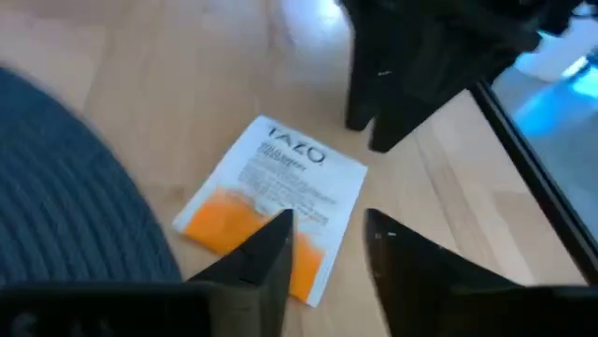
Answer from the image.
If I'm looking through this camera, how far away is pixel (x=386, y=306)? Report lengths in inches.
3.4
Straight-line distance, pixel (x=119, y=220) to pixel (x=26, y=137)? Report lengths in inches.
1.9
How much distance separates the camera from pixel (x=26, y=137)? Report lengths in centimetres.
11.4
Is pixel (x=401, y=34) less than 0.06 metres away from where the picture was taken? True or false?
False
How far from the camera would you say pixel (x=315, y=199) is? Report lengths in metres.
0.149
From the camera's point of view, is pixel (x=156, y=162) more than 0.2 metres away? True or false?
False
